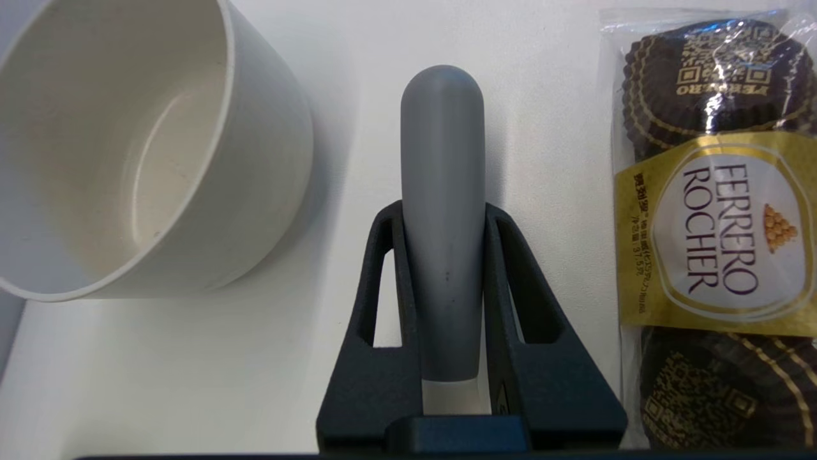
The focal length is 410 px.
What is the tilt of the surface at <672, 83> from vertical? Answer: approx. 64°
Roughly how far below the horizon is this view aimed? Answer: approx. 66°
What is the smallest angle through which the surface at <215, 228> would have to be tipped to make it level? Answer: approx. 83°
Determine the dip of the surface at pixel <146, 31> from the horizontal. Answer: approx. 75°
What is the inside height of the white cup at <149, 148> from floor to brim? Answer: approx. 5 cm
